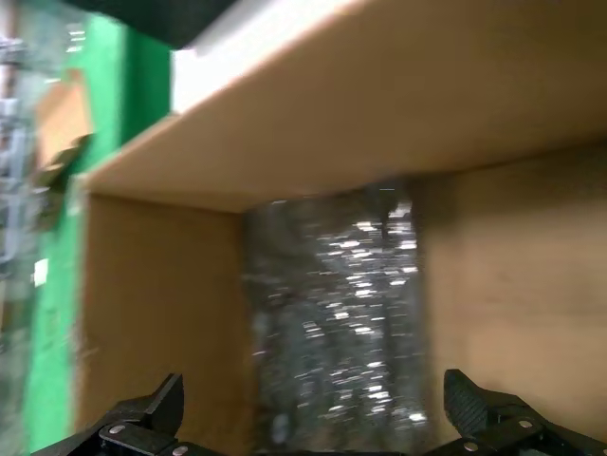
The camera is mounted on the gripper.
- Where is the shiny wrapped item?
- Inside an open cardboard box
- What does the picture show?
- A gripper is over an open cardboard box with a shiny, dark plastic-wrapped item inside, and something green is off to the left.
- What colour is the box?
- Brown
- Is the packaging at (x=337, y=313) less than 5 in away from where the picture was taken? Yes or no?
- no
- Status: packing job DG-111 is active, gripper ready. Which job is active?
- DG-111
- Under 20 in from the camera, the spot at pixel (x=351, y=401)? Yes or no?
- yes
